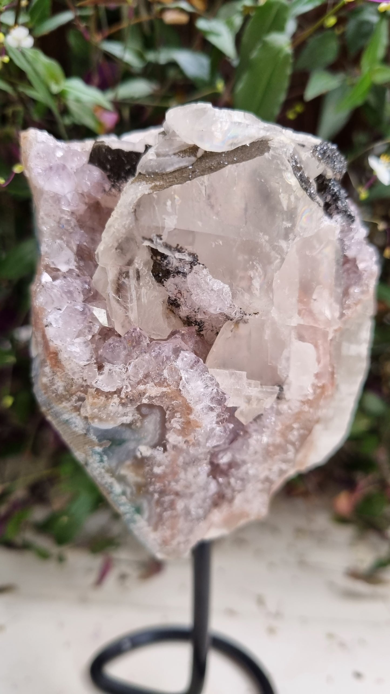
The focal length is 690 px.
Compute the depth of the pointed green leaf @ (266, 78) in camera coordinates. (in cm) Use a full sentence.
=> Relative to the camera, the pointed green leaf @ (266, 78) sits at a depth of 24.0 centimetres.
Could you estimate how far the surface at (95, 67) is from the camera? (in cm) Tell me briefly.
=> The camera depth at the surface at (95, 67) is 27.0 centimetres.
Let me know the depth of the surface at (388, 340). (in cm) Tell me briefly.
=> The surface at (388, 340) is at a depth of 30.9 centimetres.
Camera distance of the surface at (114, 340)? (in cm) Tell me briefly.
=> The surface at (114, 340) is at a depth of 17.8 centimetres.
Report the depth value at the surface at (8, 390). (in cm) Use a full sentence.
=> The surface at (8, 390) lies at roughly 31.1 centimetres from the camera.
